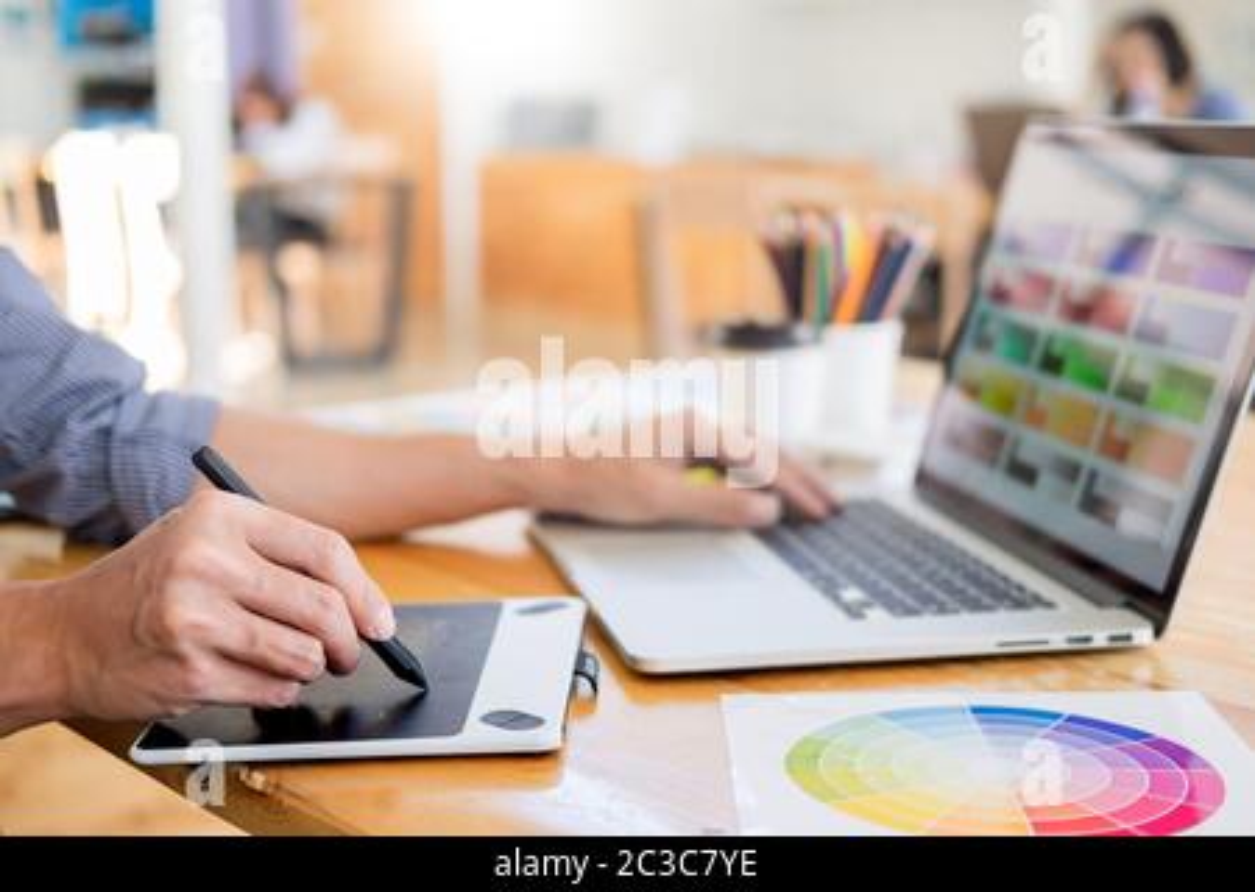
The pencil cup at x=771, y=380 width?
about 7.8 cm
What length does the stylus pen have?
about 13.5 cm
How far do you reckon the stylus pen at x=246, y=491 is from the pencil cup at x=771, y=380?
about 58.5 cm
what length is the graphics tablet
about 18.4 cm
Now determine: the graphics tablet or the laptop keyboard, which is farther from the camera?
the laptop keyboard
